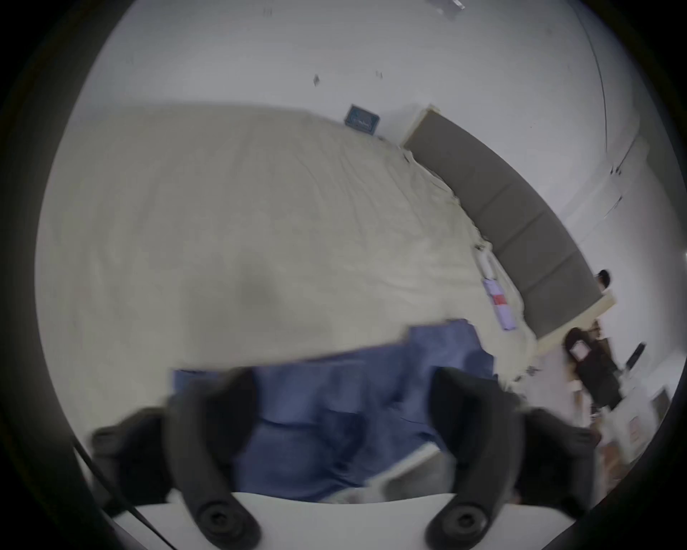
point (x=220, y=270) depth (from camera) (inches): 9
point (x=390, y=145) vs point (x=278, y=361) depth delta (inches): 26
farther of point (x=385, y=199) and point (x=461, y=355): point (x=385, y=199)
